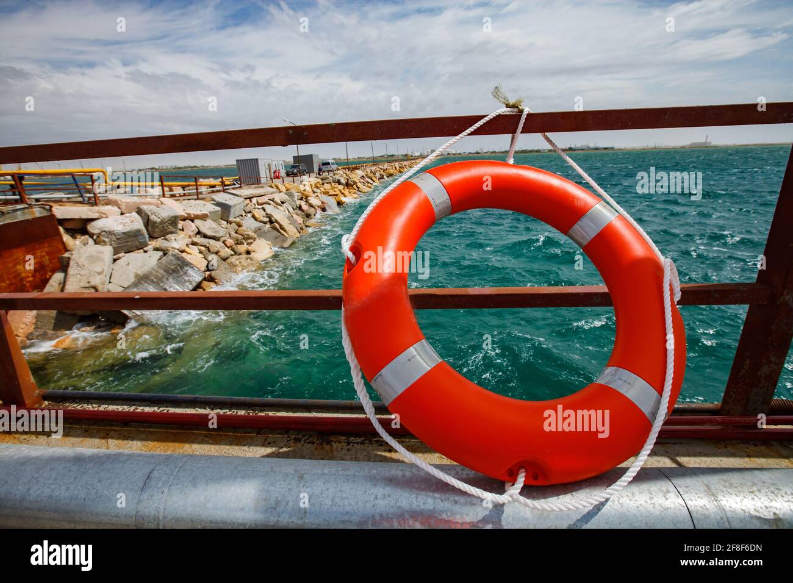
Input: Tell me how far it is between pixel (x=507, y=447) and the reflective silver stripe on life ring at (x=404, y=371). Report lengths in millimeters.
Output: Somewhere around 246 mm.
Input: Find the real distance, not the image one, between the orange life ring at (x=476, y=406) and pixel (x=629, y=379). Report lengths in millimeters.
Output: That's roughly 334 mm.
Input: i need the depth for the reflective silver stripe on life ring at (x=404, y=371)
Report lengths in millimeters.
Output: Roughly 912 mm from the viewpoint.
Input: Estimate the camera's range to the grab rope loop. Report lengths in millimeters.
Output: About 848 mm.
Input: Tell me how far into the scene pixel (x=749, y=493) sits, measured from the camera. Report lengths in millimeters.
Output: Approximately 823 mm.
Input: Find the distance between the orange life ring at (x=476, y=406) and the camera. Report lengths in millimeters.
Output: I'd estimate 895 mm.
